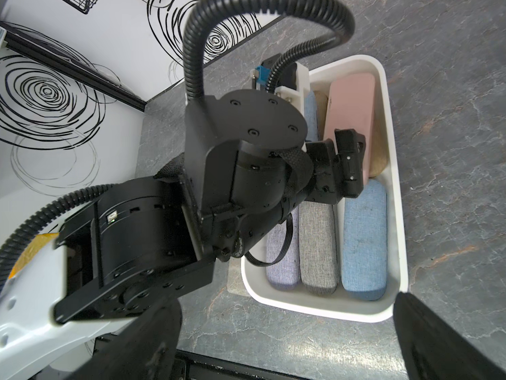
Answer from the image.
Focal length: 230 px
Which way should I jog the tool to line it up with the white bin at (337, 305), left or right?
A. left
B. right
B
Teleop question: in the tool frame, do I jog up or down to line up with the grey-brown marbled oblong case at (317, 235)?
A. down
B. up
A
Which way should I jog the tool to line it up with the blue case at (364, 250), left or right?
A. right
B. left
A
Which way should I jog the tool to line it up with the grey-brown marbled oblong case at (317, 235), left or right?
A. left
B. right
B
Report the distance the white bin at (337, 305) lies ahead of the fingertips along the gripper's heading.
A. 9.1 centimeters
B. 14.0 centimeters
B
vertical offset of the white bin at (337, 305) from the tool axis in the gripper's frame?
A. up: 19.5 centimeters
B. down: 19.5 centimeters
B
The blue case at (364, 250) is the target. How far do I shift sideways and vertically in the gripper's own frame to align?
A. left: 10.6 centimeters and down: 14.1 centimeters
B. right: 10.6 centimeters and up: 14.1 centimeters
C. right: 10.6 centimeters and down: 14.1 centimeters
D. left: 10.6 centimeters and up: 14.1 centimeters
C
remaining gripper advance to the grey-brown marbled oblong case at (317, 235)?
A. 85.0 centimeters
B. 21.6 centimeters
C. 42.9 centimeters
B
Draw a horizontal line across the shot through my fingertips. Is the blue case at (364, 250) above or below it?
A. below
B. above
B
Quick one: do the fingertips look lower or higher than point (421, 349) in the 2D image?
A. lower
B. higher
B
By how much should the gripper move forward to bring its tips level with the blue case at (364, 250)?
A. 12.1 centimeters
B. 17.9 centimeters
B
